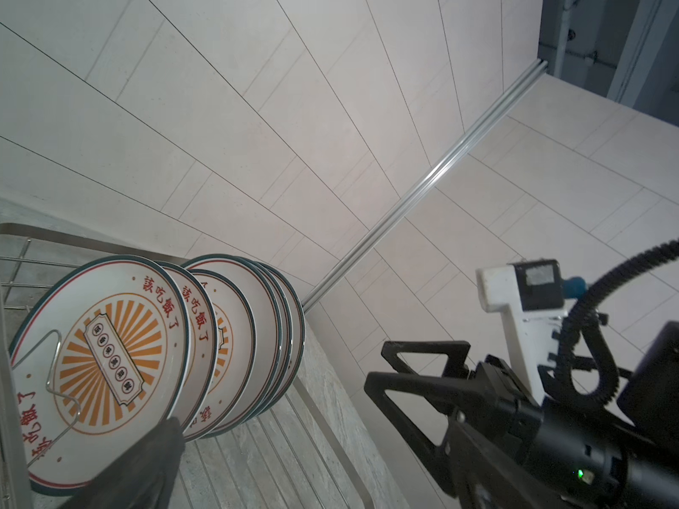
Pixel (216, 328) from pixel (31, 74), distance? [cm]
40.2
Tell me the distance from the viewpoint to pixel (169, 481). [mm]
75
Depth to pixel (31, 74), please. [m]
0.339
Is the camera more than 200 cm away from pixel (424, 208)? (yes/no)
No
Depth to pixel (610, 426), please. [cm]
19.3
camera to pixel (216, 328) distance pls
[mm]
250
